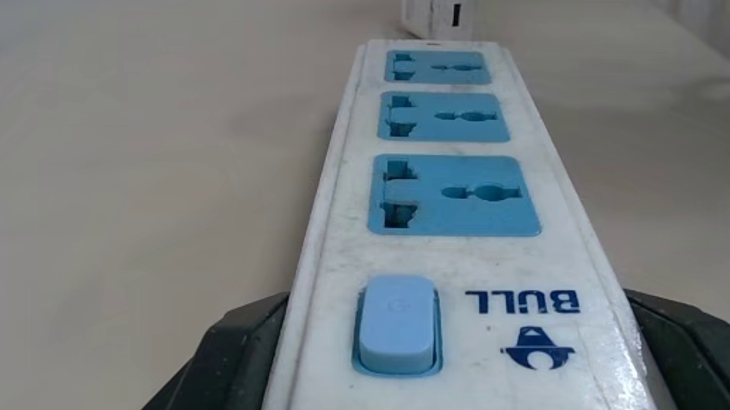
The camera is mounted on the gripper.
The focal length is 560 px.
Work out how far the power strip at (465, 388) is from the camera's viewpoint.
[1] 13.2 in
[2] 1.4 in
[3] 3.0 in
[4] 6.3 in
3
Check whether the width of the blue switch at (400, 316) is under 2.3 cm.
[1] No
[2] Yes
2
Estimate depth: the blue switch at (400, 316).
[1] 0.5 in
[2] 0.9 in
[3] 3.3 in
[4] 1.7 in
3
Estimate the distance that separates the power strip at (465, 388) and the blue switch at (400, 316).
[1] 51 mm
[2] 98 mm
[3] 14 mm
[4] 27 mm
3
